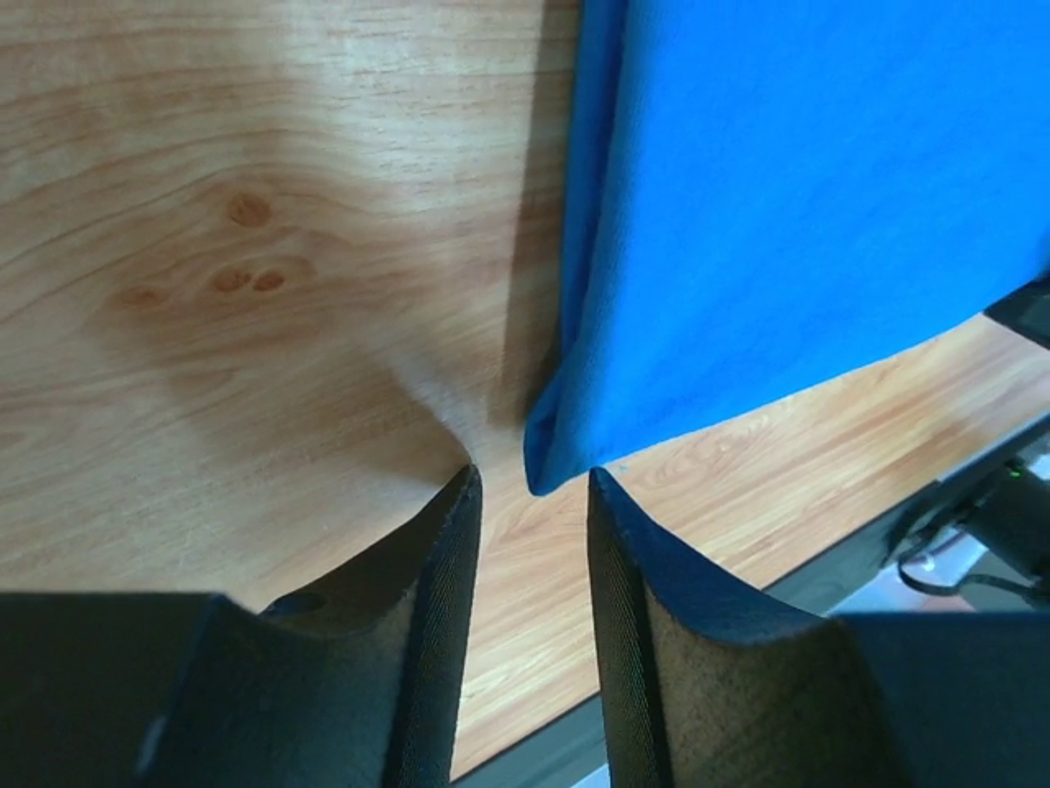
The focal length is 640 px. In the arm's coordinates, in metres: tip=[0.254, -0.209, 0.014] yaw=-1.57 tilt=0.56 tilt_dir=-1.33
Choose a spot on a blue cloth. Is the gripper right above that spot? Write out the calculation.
Blue cloth: at (811, 181)
Where the gripper would land: (530, 485)
Offset right in the image ~ 0.067 m
Offset up in the image ~ 0.060 m
Image right, in the arm's axes = (cos(yaw), sin(yaw)) = (cos(-1.57), sin(-1.57)) = (0.001, -1.000)
Image up, in the arm's axes = (-sin(yaw), cos(yaw)) = (1.000, 0.001)
Move = offset right * image right + offset up * image up = 0.067 * (0.001, -1.000) + 0.060 * (1.000, 0.001) = (0.060, -0.067) m
Goal = tip + move = (0.254, -0.209) + (0.060, -0.067) = (0.314, -0.276) m
Length of the move = sqrt(0.060**2 + (-0.067)**2) = 0.090 m
Lined up (within 0.02 m)? 0.090 >= 0.02, so no
